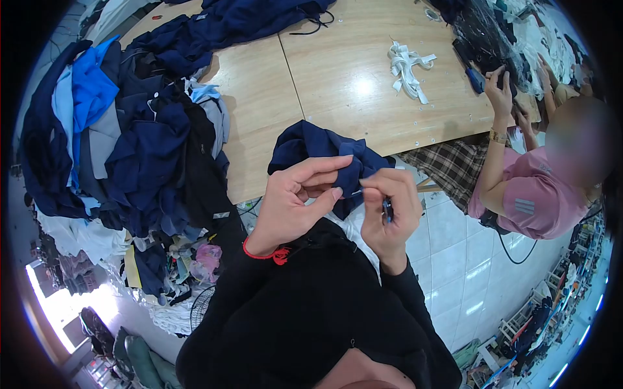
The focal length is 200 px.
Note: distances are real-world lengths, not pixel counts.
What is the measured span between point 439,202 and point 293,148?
53.46 inches

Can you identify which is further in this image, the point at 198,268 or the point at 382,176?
the point at 198,268

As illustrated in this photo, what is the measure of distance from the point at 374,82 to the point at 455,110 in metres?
0.292

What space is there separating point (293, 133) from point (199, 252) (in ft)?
2.717

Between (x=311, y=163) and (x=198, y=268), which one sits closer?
(x=311, y=163)

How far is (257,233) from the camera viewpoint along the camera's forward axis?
10.28 inches

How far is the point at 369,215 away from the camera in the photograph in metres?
0.242

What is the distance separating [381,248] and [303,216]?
11.9 centimetres

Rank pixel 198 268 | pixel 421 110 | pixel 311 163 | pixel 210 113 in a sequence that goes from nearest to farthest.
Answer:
pixel 311 163
pixel 210 113
pixel 421 110
pixel 198 268

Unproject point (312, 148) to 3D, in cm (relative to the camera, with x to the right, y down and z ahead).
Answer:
(-0.4, -9.4, 41.5)

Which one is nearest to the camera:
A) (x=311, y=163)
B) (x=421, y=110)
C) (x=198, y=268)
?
(x=311, y=163)

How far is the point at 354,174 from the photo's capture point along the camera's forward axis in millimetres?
251

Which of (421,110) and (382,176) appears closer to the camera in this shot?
(382,176)

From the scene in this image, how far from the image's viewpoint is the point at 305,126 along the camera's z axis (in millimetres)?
422

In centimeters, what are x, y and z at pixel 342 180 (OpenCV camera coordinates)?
(3.6, -1.6, 25.4)

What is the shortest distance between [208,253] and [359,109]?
936mm

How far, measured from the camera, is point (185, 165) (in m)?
0.419

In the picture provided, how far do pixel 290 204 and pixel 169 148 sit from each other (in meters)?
0.377

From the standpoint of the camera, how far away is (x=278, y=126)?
51.1cm

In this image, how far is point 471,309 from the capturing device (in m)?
1.507

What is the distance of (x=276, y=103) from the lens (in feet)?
1.664

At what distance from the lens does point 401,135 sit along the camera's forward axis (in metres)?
0.506

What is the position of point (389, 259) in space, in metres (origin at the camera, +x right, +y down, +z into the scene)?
(0.117, 0.103, 0.282)
